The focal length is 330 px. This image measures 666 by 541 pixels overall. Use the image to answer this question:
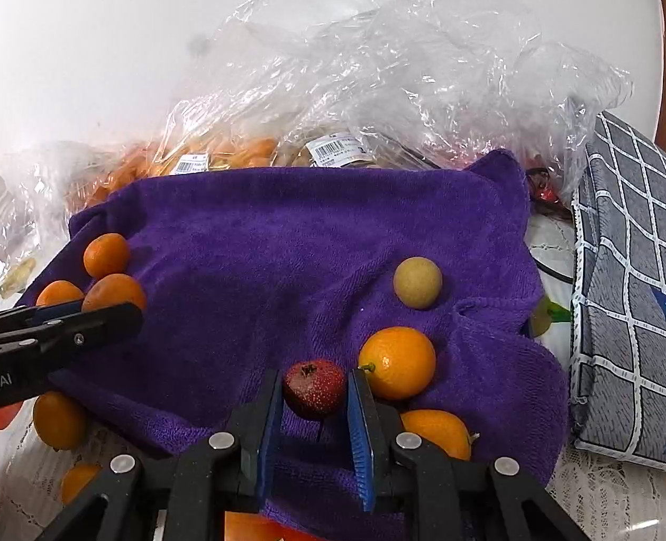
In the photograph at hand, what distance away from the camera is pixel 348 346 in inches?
6.33

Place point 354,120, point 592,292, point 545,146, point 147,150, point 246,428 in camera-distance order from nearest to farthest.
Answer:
point 246,428
point 592,292
point 545,146
point 354,120
point 147,150

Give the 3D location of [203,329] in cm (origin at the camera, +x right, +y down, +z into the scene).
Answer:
(-7.5, 3.4, 17.7)

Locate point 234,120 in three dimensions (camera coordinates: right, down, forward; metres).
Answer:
(-0.106, -0.169, 0.325)

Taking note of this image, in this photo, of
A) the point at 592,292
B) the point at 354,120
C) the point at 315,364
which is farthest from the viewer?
the point at 354,120

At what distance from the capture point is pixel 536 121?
0.197 metres

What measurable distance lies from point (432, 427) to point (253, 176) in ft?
0.763

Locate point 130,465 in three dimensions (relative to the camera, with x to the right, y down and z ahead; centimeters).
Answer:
(-4.8, 4.6, 5.7)

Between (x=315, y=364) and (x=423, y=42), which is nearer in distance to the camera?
(x=315, y=364)

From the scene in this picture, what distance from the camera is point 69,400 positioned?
121 mm

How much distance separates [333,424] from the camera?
0.120 meters

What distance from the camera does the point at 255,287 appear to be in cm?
19.9

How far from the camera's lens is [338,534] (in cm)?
8.5

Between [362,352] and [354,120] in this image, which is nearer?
[362,352]

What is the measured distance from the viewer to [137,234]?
27.3cm

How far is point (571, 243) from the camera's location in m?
0.216

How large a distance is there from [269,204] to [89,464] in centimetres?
23.2

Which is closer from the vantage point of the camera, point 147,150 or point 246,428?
point 246,428

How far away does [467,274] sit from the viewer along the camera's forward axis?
18.4 centimetres

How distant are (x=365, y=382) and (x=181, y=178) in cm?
26.2

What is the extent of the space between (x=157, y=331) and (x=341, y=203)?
16.2cm

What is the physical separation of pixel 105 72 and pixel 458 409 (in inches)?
22.66

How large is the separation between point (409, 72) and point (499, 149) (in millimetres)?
118
